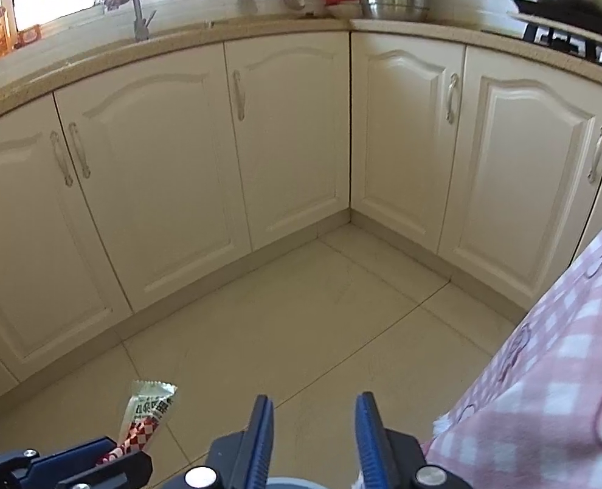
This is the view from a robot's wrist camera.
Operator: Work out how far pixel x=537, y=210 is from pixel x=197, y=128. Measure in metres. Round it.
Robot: The vector from pixel x=537, y=210 to pixel x=197, y=128 has a length of 0.89 m.
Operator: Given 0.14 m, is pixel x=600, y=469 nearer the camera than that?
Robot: yep
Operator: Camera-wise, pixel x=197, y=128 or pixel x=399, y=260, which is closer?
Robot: The nearer to the camera, of pixel x=197, y=128 and pixel x=399, y=260, is pixel x=197, y=128.
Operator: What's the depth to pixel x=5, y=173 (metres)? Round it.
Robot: The camera sees pixel x=5, y=173 at a depth of 0.64 m.
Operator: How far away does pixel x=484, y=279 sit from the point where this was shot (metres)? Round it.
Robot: Along the camera's viewing axis, pixel x=484, y=279 is 1.05 m out.
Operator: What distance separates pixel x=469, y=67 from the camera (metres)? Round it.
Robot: In camera coordinates, pixel x=469, y=67 has a depth of 0.81 m.
